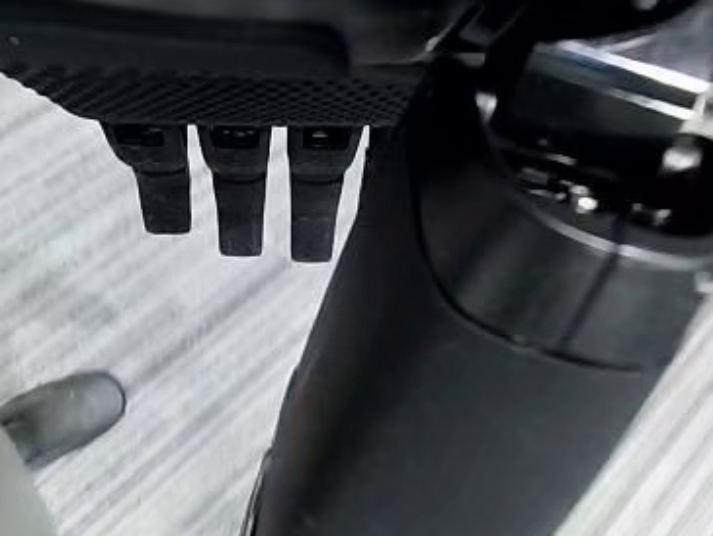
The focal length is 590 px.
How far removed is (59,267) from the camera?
52.9 cm

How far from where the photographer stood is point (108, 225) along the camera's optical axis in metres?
0.548

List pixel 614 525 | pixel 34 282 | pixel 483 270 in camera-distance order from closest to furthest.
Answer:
1. pixel 483 270
2. pixel 34 282
3. pixel 614 525

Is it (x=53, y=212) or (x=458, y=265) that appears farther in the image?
(x=53, y=212)

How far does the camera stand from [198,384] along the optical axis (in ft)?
1.897

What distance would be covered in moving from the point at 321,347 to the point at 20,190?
1.797 ft

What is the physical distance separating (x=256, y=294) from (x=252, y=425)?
13.1 centimetres

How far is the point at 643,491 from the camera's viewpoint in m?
0.780

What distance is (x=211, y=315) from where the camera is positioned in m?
0.586

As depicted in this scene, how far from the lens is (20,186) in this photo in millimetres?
518

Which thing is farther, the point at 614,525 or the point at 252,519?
the point at 614,525

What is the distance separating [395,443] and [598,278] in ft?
0.087

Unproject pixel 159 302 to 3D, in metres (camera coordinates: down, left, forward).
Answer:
(0.033, 0.192, 0.564)

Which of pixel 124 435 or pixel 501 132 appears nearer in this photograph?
pixel 501 132

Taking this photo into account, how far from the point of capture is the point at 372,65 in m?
0.060

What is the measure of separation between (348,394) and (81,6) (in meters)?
0.047

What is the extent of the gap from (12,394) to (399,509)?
541mm

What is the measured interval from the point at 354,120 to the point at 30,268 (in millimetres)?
521

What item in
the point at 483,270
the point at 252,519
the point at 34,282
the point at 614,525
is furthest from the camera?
the point at 614,525

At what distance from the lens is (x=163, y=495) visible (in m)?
0.558

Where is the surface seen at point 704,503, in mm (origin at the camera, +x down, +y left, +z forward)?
(294, -434, 826)

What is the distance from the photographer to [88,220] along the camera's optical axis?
0.541 m

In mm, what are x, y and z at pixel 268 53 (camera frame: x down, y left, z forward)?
(-21, 9, 57)
